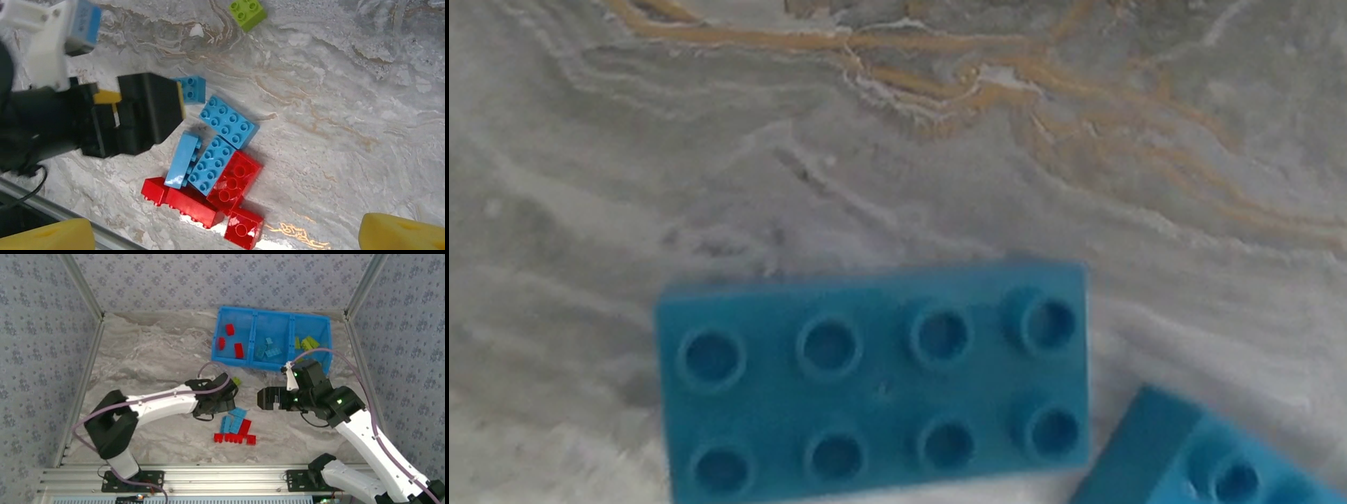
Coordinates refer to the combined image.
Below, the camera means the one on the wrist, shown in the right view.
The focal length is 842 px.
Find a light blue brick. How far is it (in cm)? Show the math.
Pixel: (875, 383)
Edges: (664, 405), (1088, 364)
Apparent size = sqrt((1088 - 664)**2 + (405 - 364)**2) = 426 px
Actual size ~ 6.3 cm
Distance from the camera = focal length * actual size / apparent size = 842 * 6.3 / 426 = 12.5 cm
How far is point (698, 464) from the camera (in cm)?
11.8
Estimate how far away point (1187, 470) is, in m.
0.132
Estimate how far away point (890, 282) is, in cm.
12.1
